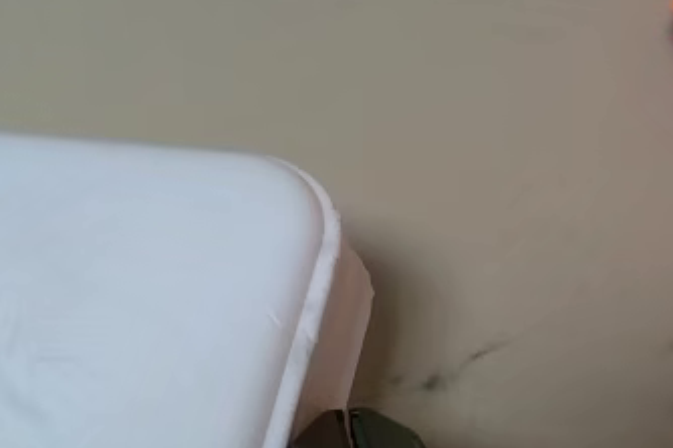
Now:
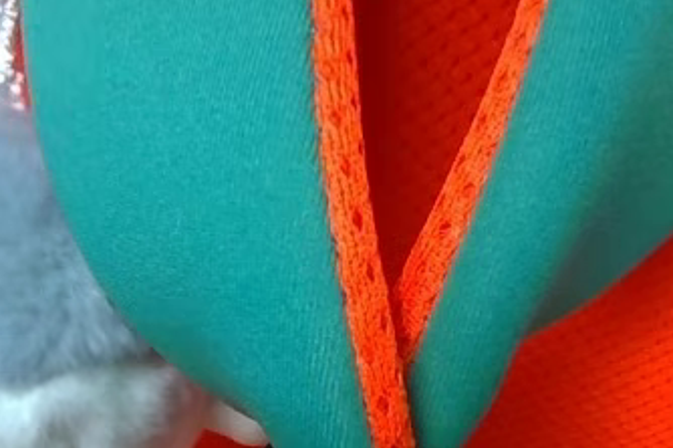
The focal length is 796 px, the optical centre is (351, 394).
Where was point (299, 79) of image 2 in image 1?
out of view
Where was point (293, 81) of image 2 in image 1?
out of view
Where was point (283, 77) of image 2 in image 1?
out of view
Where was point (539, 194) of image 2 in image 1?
out of view
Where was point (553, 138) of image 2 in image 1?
out of view
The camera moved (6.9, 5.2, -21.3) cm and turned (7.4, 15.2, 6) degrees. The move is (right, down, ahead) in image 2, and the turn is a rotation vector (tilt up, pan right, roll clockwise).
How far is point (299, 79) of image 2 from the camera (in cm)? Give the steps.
In image 1: out of view, so can't triangulate
Estimated depth ~ 7.7 cm
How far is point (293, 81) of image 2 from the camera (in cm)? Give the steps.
In image 1: out of view, so can't triangulate
Estimated depth ~ 7.7 cm
